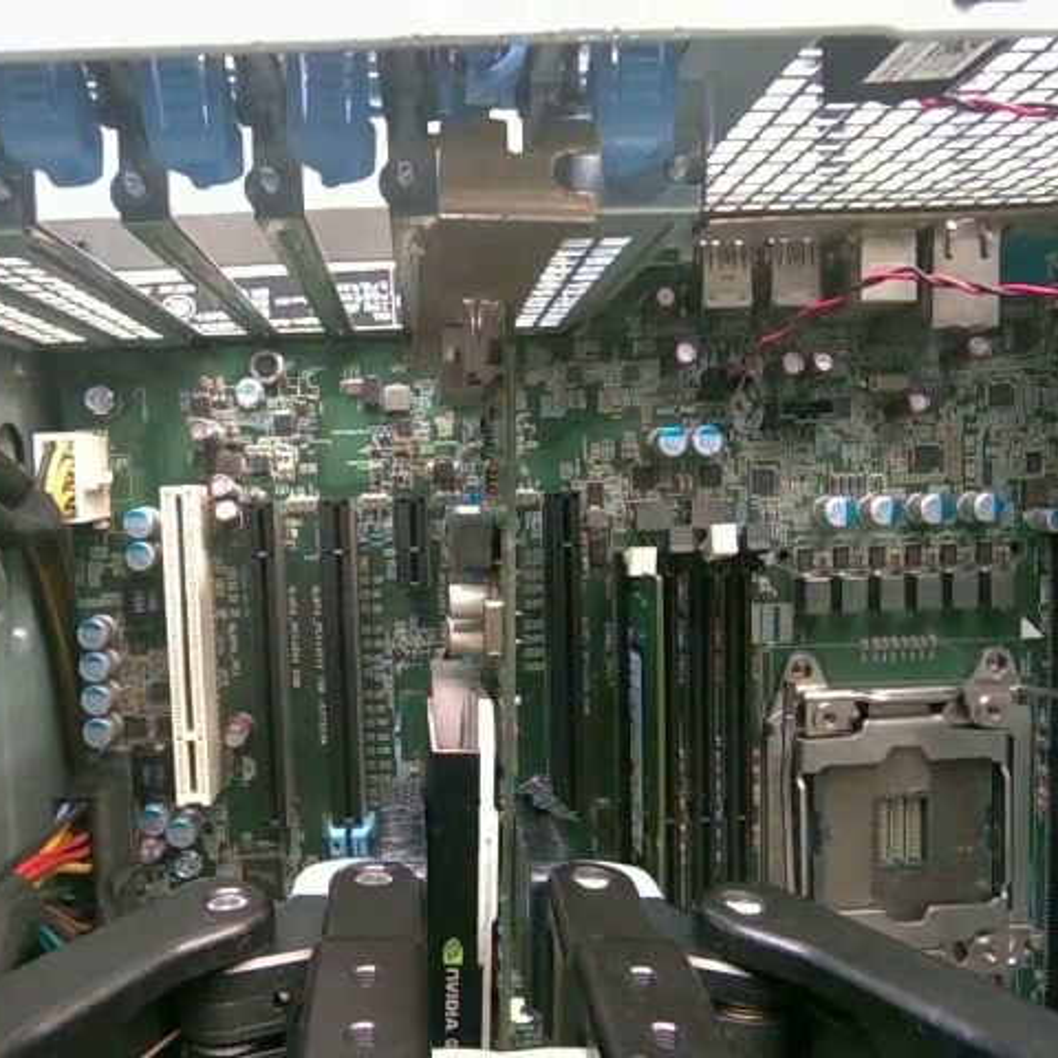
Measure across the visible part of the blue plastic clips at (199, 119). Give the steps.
Physical size ≈ 1.2 cm
Edges: (148, 128), (233, 114)
Apparent size = sqrt((233 - 148)^2 + (128 - 114)^2) = 86 px
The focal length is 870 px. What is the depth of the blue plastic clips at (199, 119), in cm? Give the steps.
Depth = focal length * physical size / apparent size = 870 * 1.2 / 86 = 12.1 cm
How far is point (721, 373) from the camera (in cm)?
22.6
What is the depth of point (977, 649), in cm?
24.4
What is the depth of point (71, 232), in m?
0.138
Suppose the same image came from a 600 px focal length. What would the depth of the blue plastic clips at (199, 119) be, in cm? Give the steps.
Depth = focal length * physical size / apparent size = 600 * 1.2 / 86 = 8.4 cm
